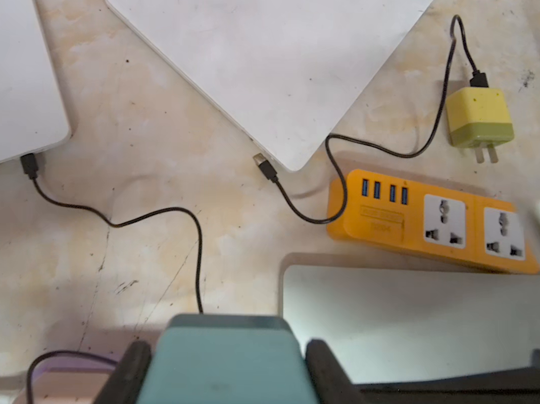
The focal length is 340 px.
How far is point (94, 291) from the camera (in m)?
0.238
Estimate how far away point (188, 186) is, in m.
0.263
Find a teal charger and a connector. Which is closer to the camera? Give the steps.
Teal charger: at (228, 398), depth ≈ 7.1 cm
Connector: at (262, 161), depth ≈ 27.3 cm
Compare the depths: 7.1 < 27.3
Answer: teal charger
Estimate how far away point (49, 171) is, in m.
0.252
